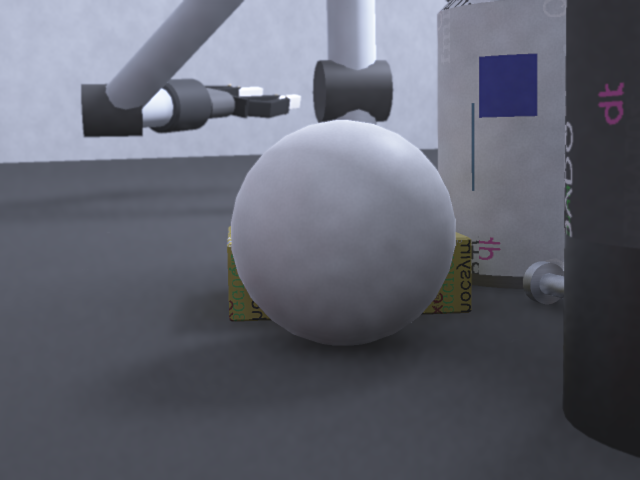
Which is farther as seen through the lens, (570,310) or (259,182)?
(259,182)

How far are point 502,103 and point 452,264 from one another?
7.8 cm

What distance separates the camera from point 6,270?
449mm

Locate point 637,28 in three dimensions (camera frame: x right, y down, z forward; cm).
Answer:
(5.8, -3.9, 16.5)

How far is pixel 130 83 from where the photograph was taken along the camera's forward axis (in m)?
0.90

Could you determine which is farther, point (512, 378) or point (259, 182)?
point (259, 182)

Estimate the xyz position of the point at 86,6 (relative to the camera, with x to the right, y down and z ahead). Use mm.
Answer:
(-948, -948, 3674)

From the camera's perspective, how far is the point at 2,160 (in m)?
3.46

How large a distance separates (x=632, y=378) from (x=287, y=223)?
0.10 metres

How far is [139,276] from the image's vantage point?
42.0 centimetres

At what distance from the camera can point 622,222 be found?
171 mm

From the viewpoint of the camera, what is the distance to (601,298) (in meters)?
0.18

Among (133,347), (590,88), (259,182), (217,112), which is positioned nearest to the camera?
(590,88)

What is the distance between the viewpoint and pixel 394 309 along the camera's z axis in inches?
9.79

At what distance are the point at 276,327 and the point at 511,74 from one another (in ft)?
0.46

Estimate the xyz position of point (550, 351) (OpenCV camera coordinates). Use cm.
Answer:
(6.6, 3.2, 25.8)

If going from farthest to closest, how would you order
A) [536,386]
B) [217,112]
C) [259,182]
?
[217,112], [259,182], [536,386]

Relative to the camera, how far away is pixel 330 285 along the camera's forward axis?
9.47 inches

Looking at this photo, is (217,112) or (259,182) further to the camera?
(217,112)

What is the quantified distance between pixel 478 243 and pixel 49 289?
182 mm

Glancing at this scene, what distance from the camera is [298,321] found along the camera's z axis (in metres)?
0.25

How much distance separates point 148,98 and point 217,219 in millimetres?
248

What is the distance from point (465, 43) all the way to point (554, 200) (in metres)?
0.07
